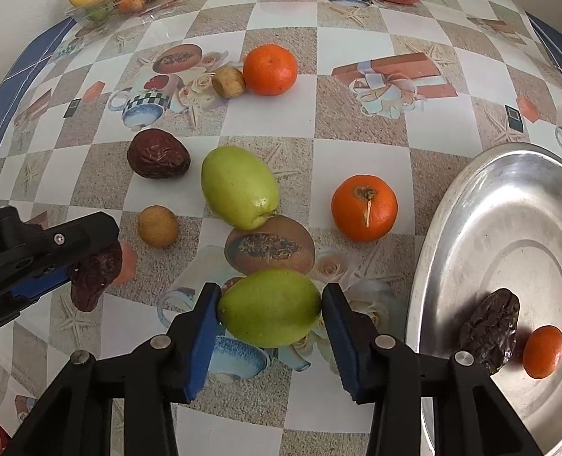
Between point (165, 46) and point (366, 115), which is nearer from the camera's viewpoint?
point (366, 115)

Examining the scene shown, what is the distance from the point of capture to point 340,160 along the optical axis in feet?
0.553

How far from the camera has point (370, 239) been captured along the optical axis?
0.137 m

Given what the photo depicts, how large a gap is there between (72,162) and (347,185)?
0.235 metres

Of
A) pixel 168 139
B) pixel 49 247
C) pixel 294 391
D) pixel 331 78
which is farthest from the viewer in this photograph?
pixel 331 78

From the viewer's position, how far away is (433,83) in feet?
0.572

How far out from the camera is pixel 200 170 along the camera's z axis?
0.580 ft

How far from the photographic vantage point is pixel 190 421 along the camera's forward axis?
13.3cm

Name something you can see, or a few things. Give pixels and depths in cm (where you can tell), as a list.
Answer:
- steel plate (540, 225)
- dark date (157, 160): 15.6 cm
- small orange (543, 350)
- green fruit (269, 308): 9.3 cm

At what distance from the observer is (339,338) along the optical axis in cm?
8.3

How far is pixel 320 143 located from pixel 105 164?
16.9cm

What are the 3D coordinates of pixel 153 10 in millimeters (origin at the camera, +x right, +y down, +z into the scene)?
(-167, -291, 253)

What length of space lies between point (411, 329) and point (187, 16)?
0.349m

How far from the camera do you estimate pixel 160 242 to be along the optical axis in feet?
0.493

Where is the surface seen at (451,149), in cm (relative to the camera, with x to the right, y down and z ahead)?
(12.2, -5.4, 16.3)

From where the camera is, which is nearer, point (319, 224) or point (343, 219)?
point (343, 219)

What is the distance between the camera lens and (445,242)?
0.421 feet

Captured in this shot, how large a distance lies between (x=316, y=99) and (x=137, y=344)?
0.207 metres
